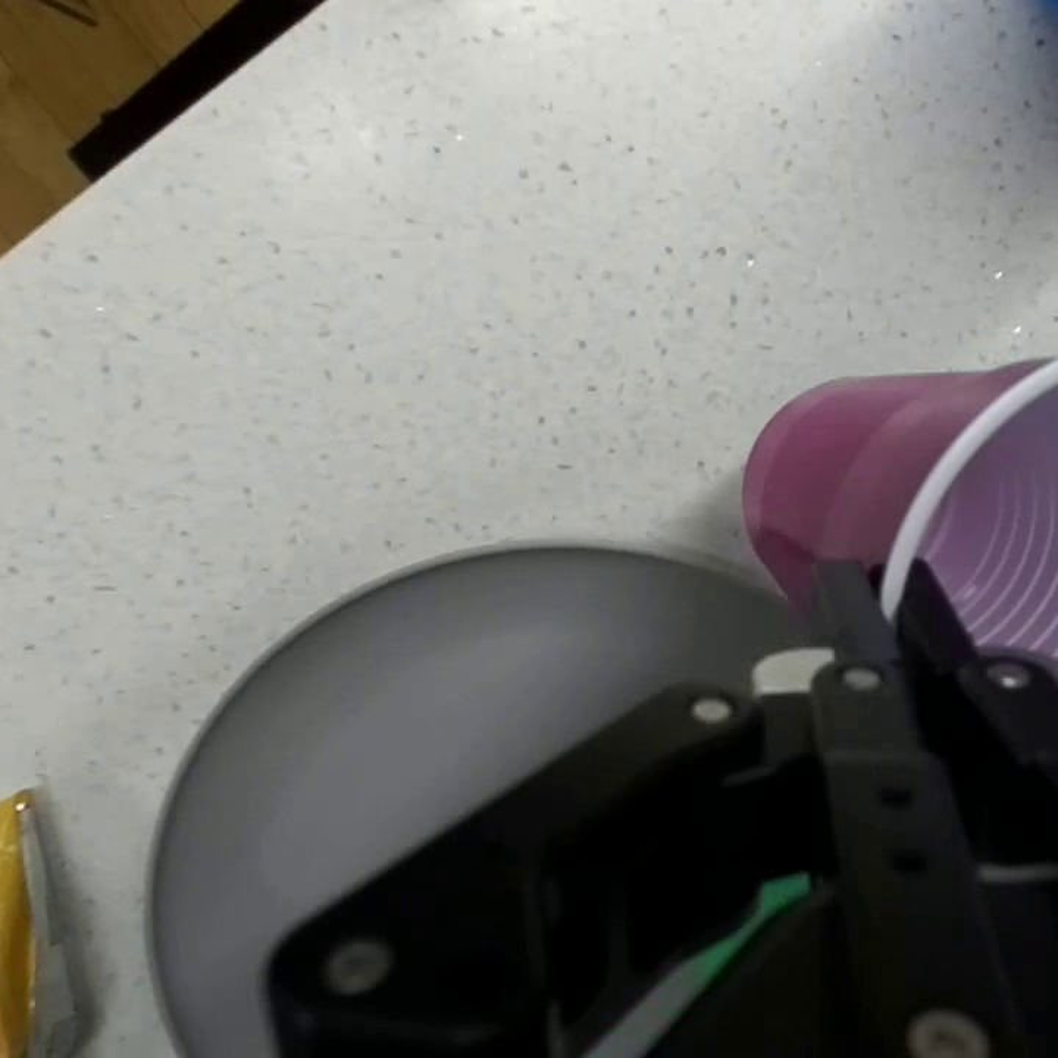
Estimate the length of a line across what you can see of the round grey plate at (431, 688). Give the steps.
Physical size ≈ 20.5 cm
Opposite edges: (150, 945), (659, 556)
Size in pixels = √((659 - 150)² + (945 - 556)²) = 641 px
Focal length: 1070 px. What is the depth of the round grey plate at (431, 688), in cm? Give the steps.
Depth = focal length × physical size / size in pixels = 1070 × 20.5 / 641 = 34.2 cm
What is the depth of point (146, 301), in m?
0.313
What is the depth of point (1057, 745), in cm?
11.1
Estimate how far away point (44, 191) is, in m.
1.096
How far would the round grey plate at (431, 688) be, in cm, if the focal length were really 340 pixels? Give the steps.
Depth = focal length × physical size / size in pixels = 340 × 20.5 / 641 = 10.9 cm
